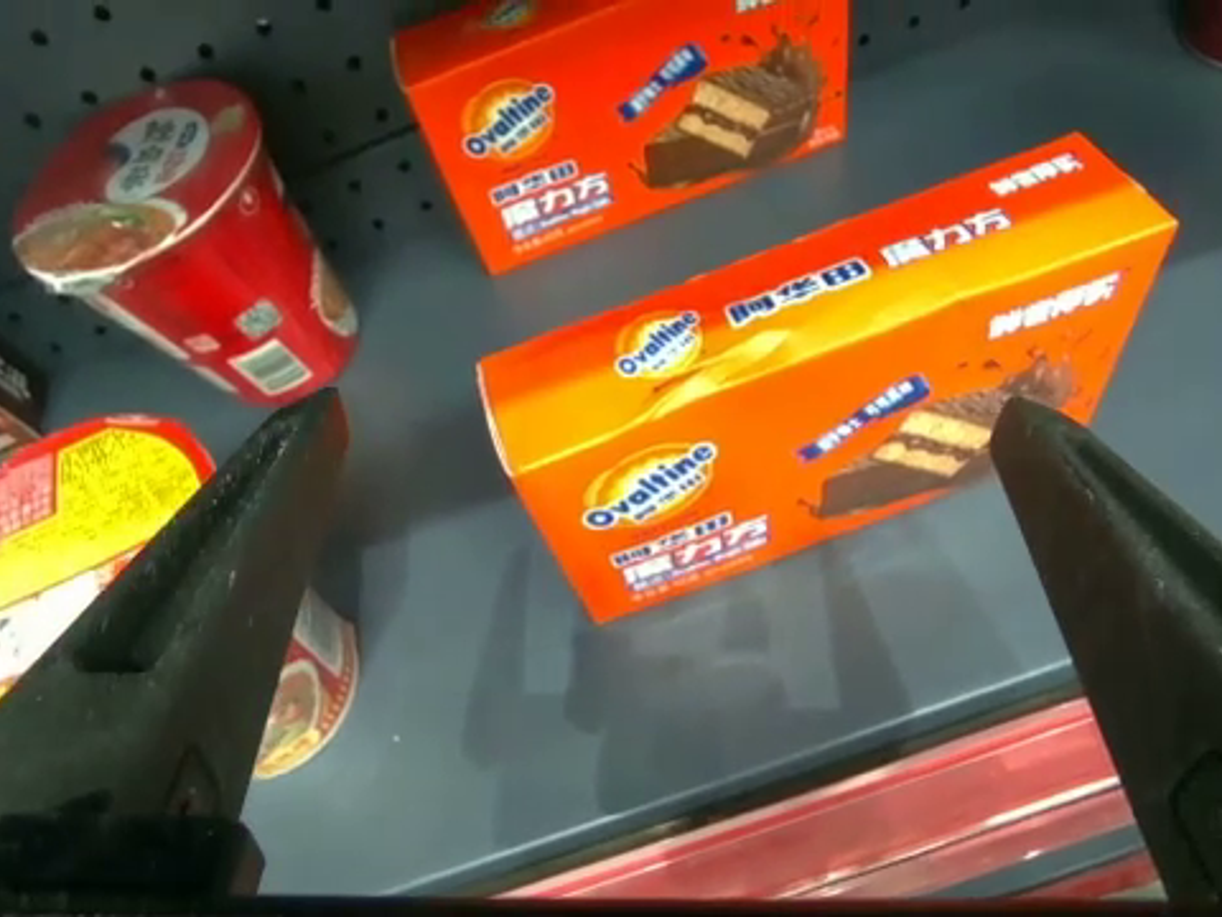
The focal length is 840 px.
Input: what length is the orange box at pixel 731,421
Output: 17.4 cm end to end.
Input: For the can at pixel 159,225 and the orange box at pixel 731,421, which is farther from the camera?
Output: The can is further.
